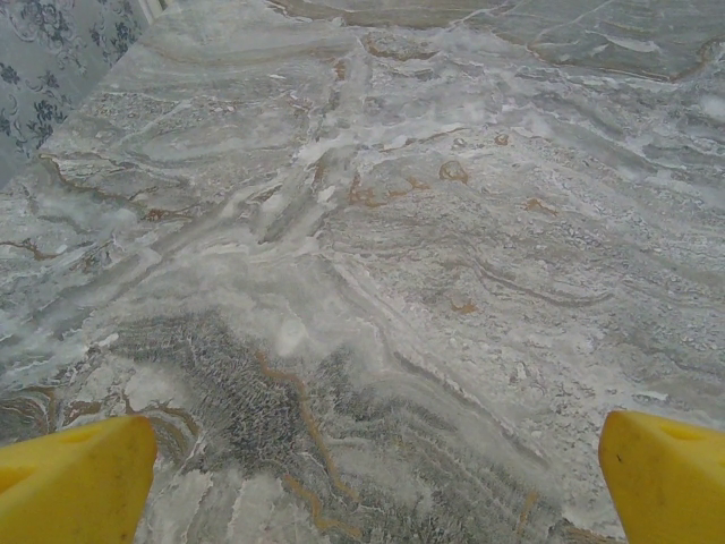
Question: Estimate how far point x=317, y=237 lies from point x=167, y=118 in the physical scene. I need it in mm.
Answer: Estimated: 139 millimeters.

Question: Estimate how far point x=249, y=185 lies from point x=153, y=292 in the physical scene. I need it in mm.
Answer: Estimated: 69 millimeters.

Question: Estimate how far point x=54, y=229 lies from point x=245, y=239 in the physical scene. I need it in mm.
Answer: Estimated: 98 millimeters.

